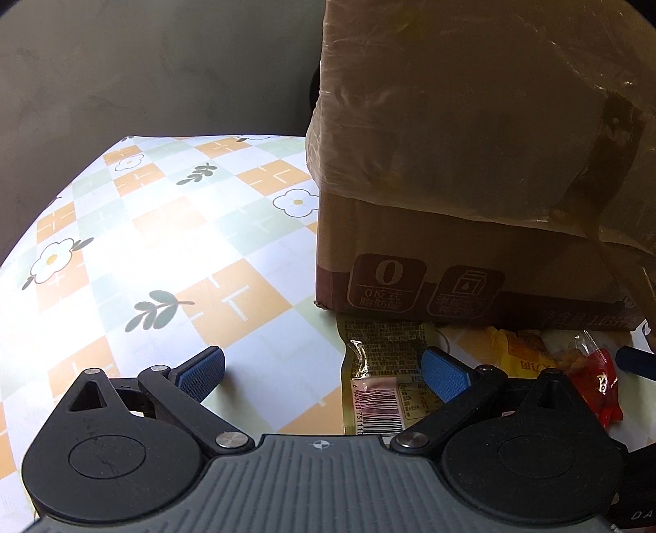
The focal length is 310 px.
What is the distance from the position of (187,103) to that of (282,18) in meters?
0.535

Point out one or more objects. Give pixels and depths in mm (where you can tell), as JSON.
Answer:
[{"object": "red packet", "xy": [598, 376]}, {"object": "barcode", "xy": [378, 408], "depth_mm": 145}, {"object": "yellow packet", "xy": [521, 352], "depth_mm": 151}, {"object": "cardboard box", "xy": [471, 164], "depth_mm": 104}, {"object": "checked floral tablecloth", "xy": [164, 246], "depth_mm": 221}]

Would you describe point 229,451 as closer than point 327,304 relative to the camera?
Yes

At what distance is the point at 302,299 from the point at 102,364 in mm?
140

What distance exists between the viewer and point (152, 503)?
0.117 ft

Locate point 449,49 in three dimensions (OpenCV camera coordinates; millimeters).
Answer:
(40, -72, 73)

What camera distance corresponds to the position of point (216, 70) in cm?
87.0

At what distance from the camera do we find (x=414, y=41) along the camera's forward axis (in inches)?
2.92

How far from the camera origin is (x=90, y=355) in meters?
0.150

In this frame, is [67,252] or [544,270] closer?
[544,270]

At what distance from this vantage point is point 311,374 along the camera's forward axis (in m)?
0.162

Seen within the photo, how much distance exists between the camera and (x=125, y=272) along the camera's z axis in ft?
0.652

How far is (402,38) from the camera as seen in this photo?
75mm

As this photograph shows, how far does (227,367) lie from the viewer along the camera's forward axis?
0.160 m

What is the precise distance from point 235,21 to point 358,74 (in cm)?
113.3

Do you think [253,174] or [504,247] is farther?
[253,174]

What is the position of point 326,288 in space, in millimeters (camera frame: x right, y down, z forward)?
(1, 8, 167)

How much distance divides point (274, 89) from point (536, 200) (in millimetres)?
1287
